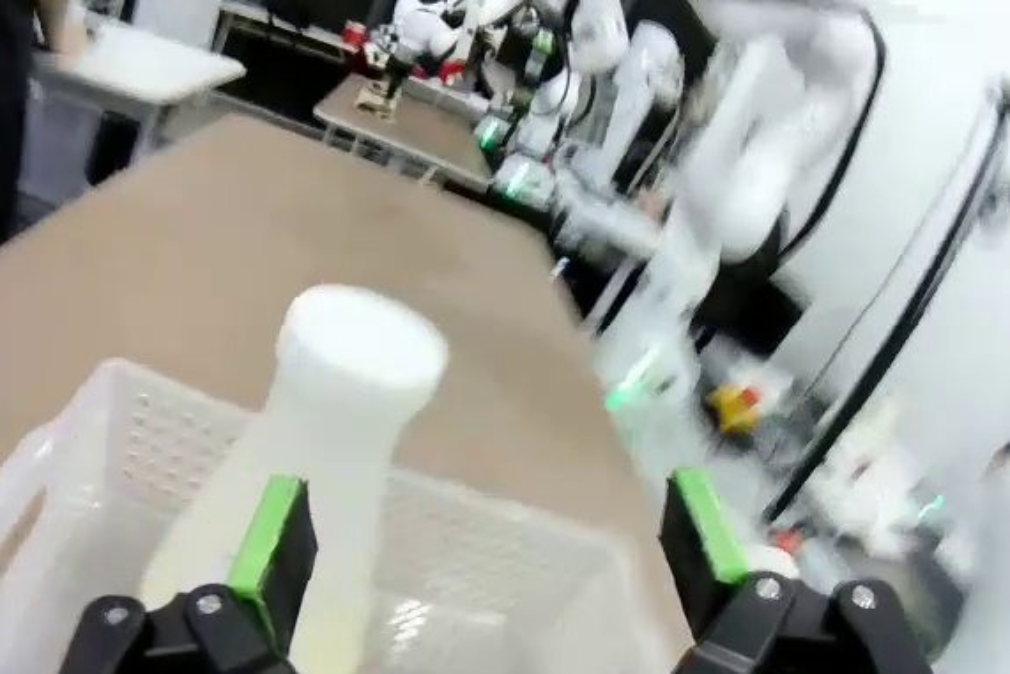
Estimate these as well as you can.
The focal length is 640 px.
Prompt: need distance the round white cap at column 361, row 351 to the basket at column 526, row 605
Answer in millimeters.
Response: about 220 mm

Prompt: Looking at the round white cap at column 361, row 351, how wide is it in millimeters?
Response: about 49 mm

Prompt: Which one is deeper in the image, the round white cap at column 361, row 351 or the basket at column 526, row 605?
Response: the basket

